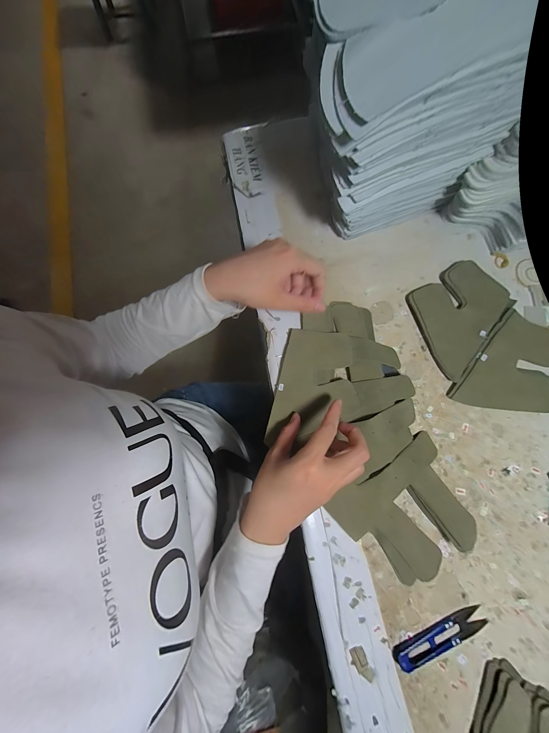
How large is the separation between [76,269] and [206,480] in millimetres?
1945

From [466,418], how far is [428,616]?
0.713 feet

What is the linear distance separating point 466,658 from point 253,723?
0.267 m

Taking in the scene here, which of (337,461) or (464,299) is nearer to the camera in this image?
(337,461)

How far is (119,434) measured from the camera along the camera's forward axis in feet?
0.610

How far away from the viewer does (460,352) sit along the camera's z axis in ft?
1.043

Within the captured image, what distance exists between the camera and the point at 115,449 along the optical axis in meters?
0.179

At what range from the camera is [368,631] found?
0.268 metres

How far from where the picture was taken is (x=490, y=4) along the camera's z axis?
0.588 feet

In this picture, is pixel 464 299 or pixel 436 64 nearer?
pixel 436 64

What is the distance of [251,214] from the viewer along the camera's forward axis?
14.51 inches

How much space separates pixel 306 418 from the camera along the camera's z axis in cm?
29.6

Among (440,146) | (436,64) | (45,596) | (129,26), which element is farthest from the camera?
(129,26)

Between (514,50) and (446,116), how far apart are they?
4.4 cm

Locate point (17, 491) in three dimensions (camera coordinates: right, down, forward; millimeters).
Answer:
(-132, 64, 131)

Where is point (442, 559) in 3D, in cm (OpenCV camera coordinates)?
(18.5, 21.3, 28.0)

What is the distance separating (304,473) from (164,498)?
0.115 m

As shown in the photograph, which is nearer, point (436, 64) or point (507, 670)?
point (436, 64)

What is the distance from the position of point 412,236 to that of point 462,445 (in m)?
0.282

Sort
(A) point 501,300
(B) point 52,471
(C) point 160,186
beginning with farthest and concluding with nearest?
(C) point 160,186 → (A) point 501,300 → (B) point 52,471

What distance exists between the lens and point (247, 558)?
0.231 meters

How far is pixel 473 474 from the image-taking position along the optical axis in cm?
30.0

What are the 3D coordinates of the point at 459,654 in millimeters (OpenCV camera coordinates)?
(192, 298, 264)
